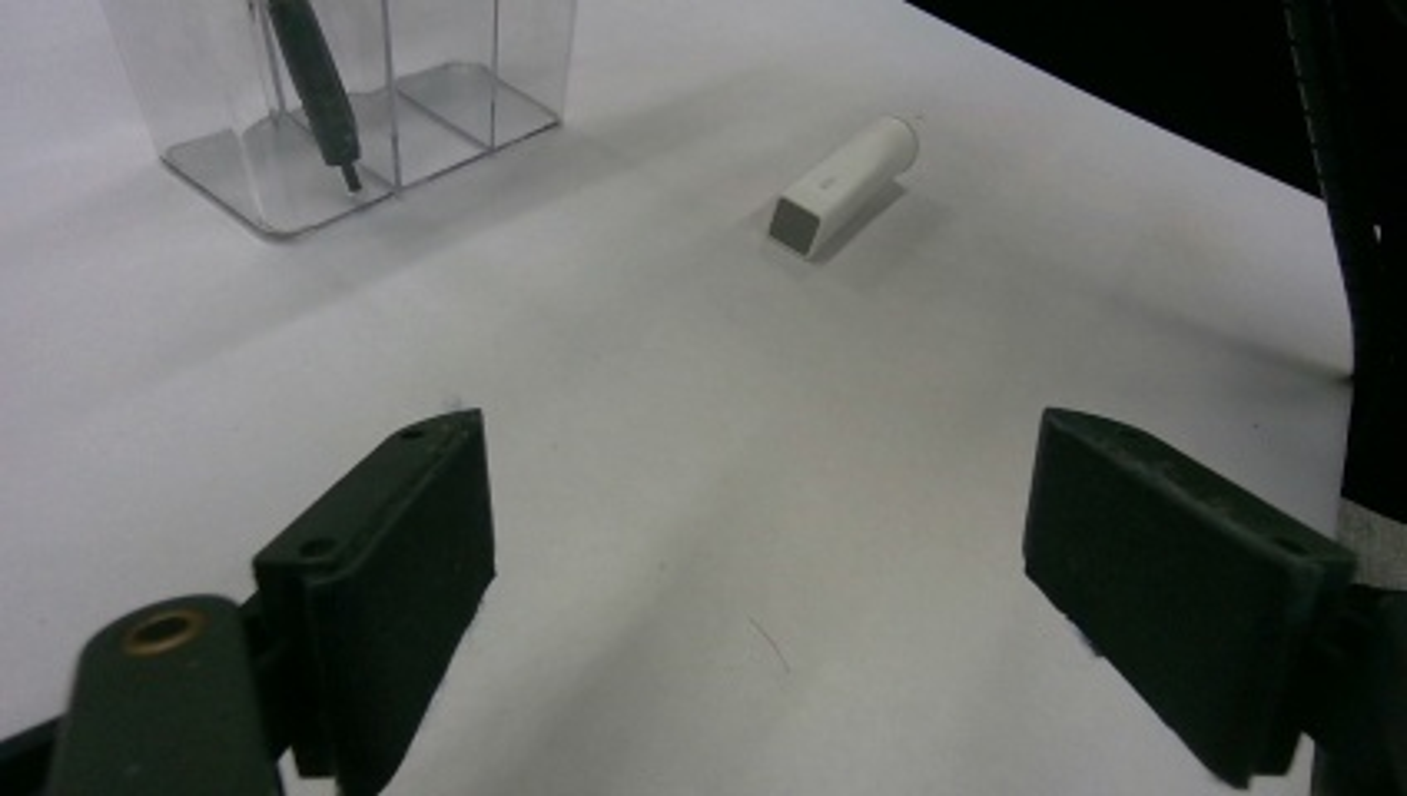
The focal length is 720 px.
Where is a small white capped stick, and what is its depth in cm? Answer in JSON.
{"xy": [844, 180], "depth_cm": 26.5}
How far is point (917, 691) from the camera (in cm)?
16.1
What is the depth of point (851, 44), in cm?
41.8
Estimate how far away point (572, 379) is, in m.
0.20
